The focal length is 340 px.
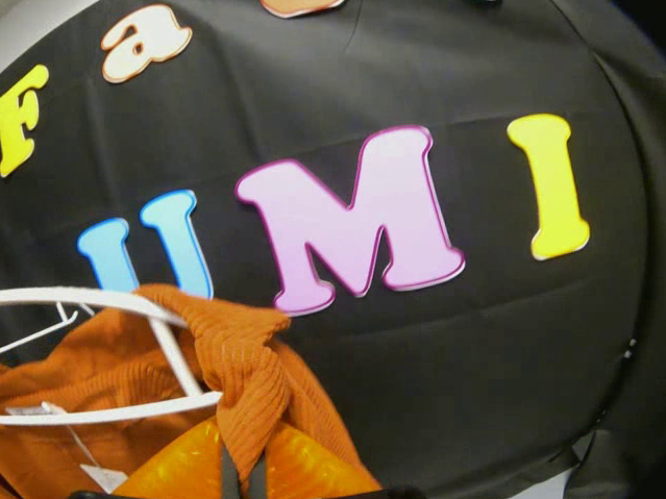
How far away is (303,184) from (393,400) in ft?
1.72

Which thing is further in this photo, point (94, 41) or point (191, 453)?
point (94, 41)

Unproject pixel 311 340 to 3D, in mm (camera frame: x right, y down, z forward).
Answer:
(-36, 197, 621)

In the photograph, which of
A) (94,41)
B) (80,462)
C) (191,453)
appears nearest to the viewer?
(191,453)

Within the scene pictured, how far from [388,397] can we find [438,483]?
0.43 metres

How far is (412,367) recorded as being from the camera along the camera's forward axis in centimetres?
62.4

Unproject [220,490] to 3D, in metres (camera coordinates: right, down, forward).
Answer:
(-0.026, 0.080, 0.069)

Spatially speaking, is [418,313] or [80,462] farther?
[418,313]

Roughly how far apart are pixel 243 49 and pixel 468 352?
0.83 m

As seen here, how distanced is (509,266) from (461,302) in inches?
4.92

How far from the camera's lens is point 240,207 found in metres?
0.60

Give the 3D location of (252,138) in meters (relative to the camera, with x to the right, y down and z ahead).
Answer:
(-0.140, -0.241, 0.585)

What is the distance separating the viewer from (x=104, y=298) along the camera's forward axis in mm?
132

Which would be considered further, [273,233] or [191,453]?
[273,233]

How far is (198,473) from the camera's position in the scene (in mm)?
76

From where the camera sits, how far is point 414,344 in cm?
61.7

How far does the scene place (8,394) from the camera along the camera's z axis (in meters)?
0.12

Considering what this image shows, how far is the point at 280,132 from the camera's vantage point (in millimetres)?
581

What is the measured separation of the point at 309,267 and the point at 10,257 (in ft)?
2.78

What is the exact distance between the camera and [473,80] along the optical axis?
53.8 centimetres

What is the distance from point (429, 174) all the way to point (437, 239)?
0.419 ft

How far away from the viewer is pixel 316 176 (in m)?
0.58

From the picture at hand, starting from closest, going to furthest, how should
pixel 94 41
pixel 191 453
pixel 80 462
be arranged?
pixel 191 453 → pixel 80 462 → pixel 94 41
